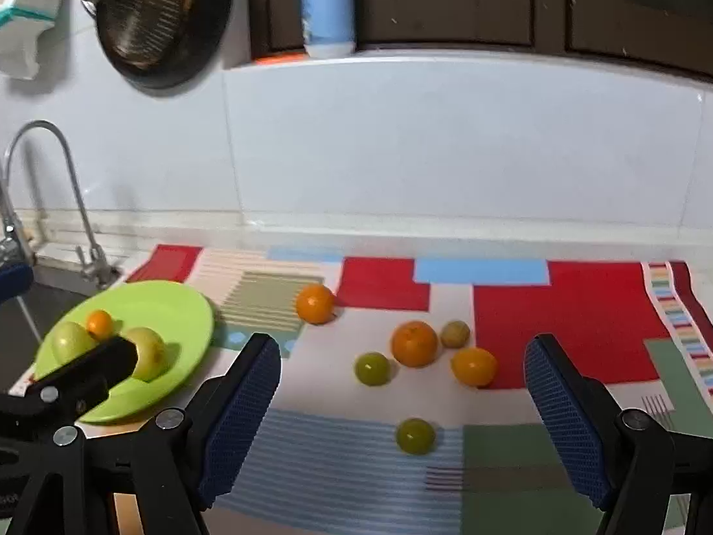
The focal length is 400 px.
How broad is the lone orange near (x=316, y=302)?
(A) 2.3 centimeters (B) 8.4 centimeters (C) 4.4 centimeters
(C)
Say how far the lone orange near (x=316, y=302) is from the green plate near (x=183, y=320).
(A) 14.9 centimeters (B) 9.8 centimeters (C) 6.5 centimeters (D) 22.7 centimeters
(A)
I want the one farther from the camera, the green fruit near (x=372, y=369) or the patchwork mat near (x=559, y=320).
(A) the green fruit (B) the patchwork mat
(B)
